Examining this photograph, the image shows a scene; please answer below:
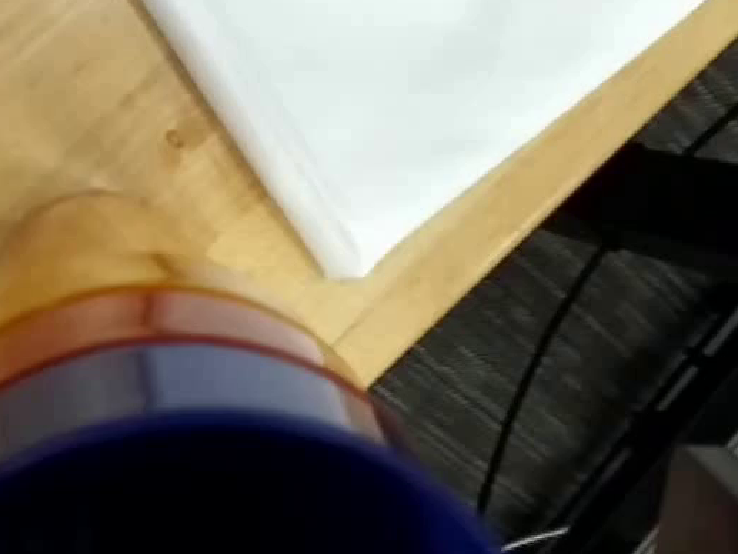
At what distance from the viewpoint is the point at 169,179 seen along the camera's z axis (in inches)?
12.29

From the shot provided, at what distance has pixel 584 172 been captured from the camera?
0.377 m

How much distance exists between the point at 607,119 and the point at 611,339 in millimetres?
1462

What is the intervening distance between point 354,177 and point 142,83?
70 mm

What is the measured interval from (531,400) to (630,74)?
1425 mm

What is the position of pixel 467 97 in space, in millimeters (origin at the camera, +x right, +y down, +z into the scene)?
(29, -55, 338)

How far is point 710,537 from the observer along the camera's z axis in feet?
0.504

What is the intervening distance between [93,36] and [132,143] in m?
0.032

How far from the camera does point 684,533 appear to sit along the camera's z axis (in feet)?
0.528

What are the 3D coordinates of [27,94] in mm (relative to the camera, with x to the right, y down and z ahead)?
(-96, -52, 290)

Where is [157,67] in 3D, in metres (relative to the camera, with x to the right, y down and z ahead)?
(-0.061, -0.061, 0.304)

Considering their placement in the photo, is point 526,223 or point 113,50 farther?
point 526,223

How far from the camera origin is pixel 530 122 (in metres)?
0.350

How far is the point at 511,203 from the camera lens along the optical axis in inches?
14.35

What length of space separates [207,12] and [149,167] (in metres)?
0.047

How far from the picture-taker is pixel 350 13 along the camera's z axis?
0.318 metres

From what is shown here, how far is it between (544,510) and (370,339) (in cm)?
154.3

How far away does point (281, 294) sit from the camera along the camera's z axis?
336 millimetres

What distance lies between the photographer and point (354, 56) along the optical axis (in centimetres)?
32.0
